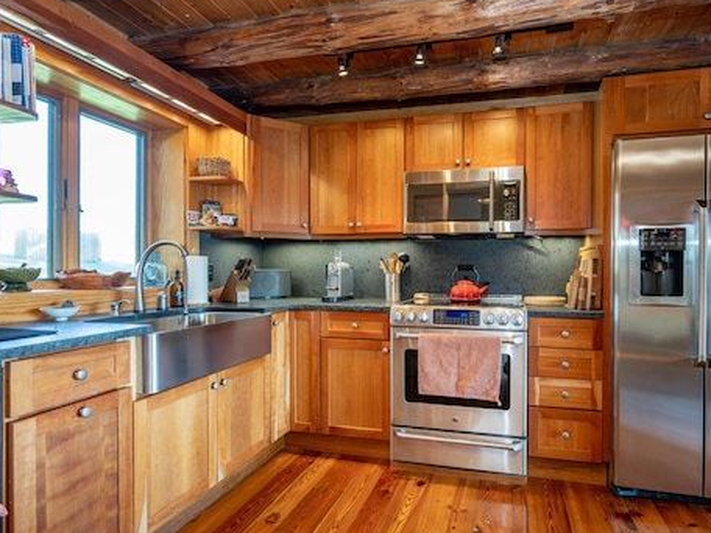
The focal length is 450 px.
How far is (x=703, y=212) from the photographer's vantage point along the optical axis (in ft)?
7.12

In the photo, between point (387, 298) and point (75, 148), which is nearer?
point (75, 148)

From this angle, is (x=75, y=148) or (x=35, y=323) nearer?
(x=35, y=323)

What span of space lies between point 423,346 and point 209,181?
178 cm

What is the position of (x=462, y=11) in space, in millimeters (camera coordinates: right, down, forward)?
(502, -1186, 2112)

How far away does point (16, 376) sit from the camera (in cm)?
136

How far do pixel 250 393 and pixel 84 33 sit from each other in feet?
6.19

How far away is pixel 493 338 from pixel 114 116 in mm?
2559

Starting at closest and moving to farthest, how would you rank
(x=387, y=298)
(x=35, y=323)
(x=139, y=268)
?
(x=35, y=323)
(x=139, y=268)
(x=387, y=298)

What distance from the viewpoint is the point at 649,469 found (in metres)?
2.27

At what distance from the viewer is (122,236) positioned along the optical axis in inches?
112

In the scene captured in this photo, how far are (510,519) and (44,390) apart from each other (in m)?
2.01

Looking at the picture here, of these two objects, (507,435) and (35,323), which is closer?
(35,323)

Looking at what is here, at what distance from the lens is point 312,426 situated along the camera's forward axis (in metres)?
2.98

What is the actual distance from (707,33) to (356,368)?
276 centimetres

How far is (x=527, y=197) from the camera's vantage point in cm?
292

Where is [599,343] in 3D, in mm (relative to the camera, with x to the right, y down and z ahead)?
(1373, 436, 2465)

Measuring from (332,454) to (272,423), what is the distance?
0.50 meters

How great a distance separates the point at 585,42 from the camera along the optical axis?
8.34 ft

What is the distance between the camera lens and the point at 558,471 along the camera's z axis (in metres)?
2.55

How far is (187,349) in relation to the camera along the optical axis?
2041 millimetres

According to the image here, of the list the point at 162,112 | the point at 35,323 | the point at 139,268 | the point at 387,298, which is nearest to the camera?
the point at 35,323

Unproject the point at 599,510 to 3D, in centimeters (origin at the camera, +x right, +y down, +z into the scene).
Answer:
(123, 123, 219)
